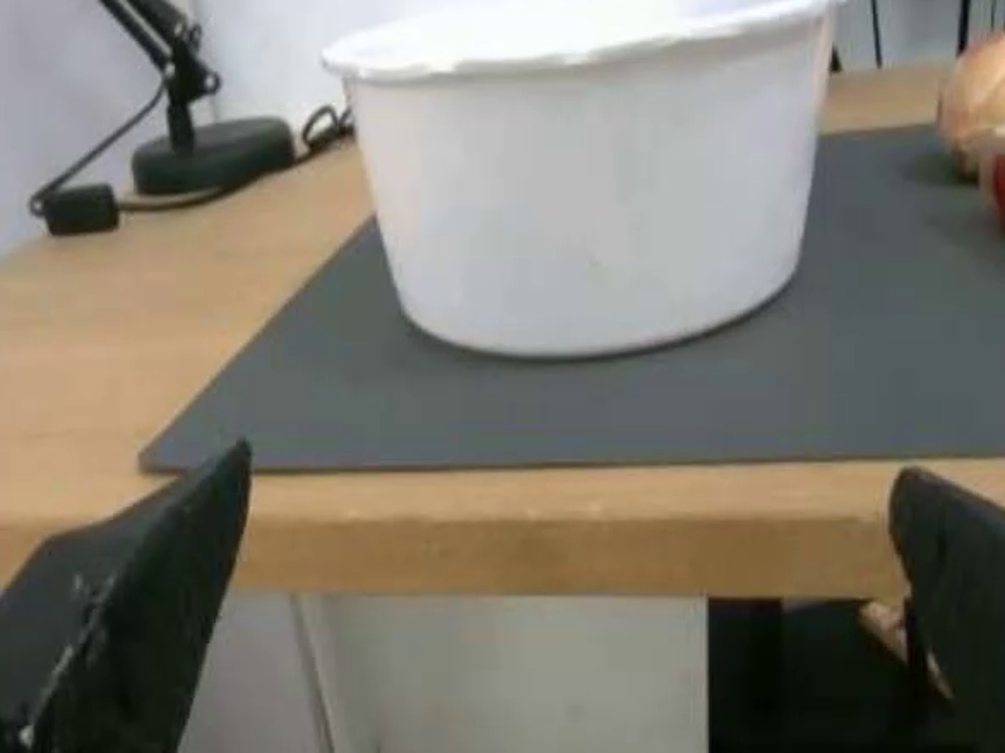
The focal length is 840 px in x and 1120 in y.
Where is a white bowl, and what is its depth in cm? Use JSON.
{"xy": [598, 178], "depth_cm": 29.7}
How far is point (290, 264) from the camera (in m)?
0.510
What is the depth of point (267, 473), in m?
0.306
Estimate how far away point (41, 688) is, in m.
0.081
